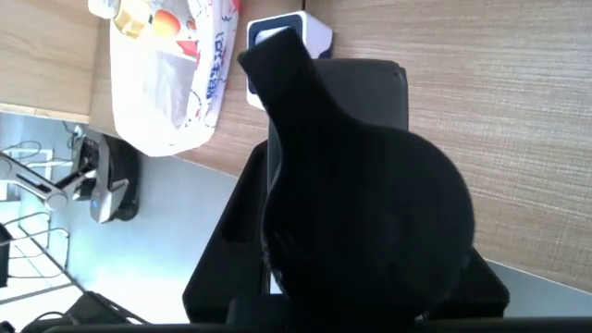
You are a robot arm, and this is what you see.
Distance to the spot at 116,285 exceeds distance to the spot at 524,74 by how much in feet?
Answer: The spot at 116,285 is farther by 5.8 ft.
Distance to the spot at 67,250 exceeds distance to the spot at 194,198 by how much in feet?
Answer: The spot at 67,250 is farther by 3.0 ft.
Distance to the spot at 200,223 exceeds distance to the spot at 179,101 by how much in feet?
Answer: The spot at 200,223 is farther by 3.4 ft.
